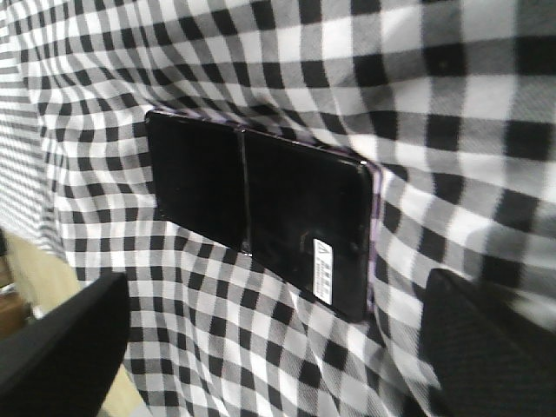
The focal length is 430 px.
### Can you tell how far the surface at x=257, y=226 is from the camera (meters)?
0.217

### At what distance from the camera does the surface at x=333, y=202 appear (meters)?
0.171

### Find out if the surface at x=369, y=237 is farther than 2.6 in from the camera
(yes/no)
Yes.

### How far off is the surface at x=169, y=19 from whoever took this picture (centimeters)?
17.5

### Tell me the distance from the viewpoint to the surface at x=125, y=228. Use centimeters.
29.2

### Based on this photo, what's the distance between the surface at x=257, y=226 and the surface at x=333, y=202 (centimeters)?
5.7

